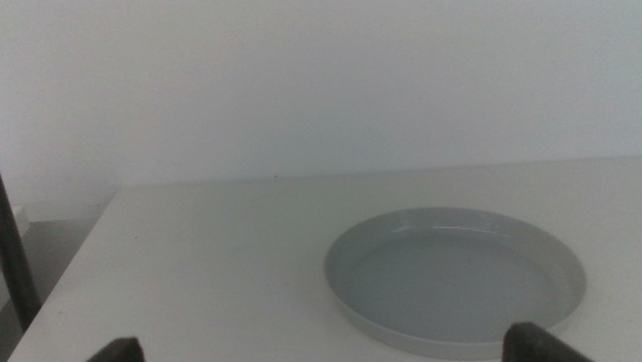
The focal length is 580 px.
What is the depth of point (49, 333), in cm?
41.8
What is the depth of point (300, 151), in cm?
63.5
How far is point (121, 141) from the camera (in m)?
0.627
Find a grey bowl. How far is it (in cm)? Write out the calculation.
Location: (444, 273)
Endpoints: (328, 283), (584, 283)
Apparent size = 584 − 328 = 256 px
True size ≈ 18.2 cm
Depth = focal length × true size ÷ apparent size = 580 × 18.2 ÷ 256 = 41.2 cm
